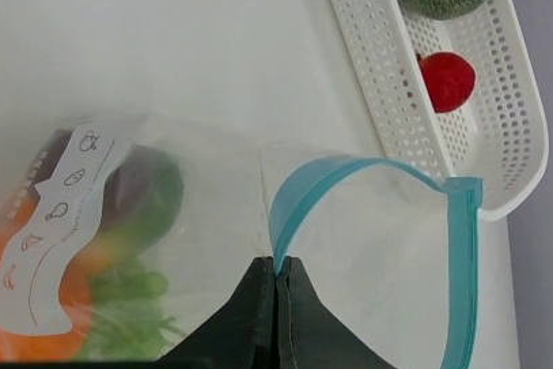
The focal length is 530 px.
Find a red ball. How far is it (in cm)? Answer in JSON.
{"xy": [449, 76], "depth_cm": 55.2}
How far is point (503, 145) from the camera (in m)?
0.667
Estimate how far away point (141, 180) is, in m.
0.371
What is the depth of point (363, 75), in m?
0.539
